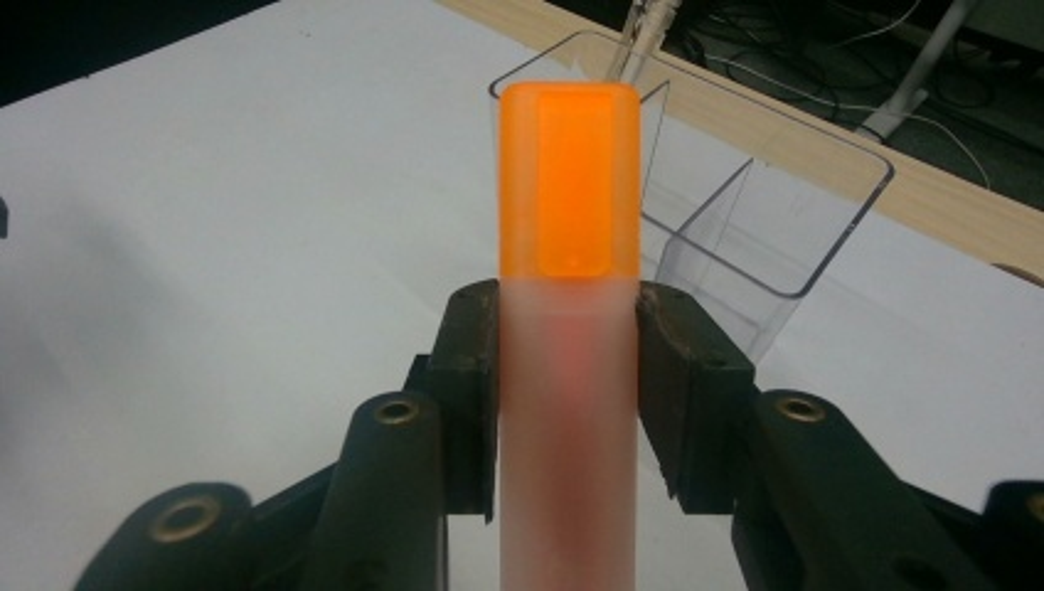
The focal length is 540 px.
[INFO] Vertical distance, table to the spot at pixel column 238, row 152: 0.0 cm
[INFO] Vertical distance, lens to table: 21.1 cm
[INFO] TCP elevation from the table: 11.6 cm
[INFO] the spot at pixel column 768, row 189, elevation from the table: 7.2 cm
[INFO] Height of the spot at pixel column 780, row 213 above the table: 6.4 cm
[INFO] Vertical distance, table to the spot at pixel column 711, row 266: 8.4 cm
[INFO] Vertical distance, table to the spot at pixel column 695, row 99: 9.1 cm
